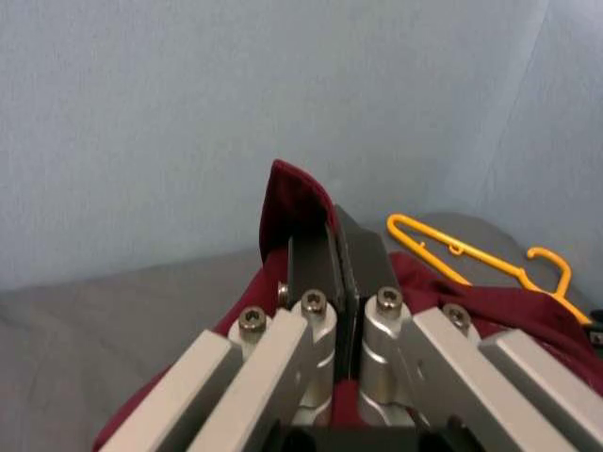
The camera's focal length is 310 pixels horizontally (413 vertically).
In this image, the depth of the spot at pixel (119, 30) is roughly 13.6 in.
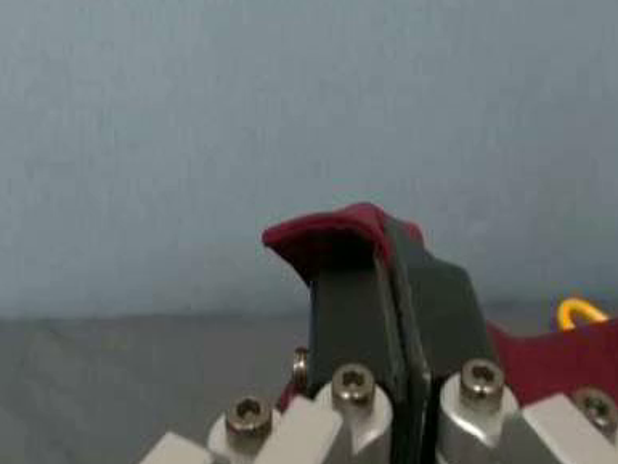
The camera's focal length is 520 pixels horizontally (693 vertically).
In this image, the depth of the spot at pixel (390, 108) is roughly 16.9 in.
